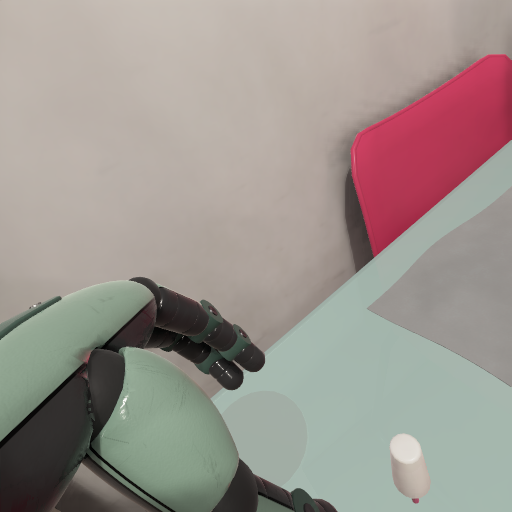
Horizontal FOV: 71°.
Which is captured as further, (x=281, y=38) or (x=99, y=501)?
(x=99, y=501)

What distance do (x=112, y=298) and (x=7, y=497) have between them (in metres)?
0.049

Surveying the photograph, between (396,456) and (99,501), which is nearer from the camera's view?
(396,456)

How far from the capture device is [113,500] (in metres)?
0.608

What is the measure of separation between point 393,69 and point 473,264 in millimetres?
358

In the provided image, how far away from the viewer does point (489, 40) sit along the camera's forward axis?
640mm

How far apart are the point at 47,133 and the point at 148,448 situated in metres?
0.393

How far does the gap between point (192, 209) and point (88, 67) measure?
0.193m

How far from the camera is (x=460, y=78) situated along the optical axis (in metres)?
0.597

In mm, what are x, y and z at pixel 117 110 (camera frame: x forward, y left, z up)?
(393, 151, 159)

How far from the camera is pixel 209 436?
0.076m

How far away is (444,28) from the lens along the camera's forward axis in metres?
0.578

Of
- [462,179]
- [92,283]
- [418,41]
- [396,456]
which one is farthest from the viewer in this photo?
[462,179]

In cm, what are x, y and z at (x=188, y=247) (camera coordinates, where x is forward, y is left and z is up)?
(49.8, 9.4, 1.2)

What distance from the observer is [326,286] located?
0.671 m

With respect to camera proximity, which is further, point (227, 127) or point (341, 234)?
point (341, 234)

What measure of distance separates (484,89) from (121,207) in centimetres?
61.8

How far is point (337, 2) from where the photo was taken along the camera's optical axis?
1.548ft

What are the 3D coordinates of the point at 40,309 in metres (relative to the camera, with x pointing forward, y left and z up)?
(0.079, 0.047, -0.012)

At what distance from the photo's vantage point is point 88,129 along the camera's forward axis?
0.386m

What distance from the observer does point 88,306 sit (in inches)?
3.31

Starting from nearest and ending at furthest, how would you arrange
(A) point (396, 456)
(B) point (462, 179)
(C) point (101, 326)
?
(C) point (101, 326)
(A) point (396, 456)
(B) point (462, 179)

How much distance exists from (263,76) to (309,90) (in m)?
0.076
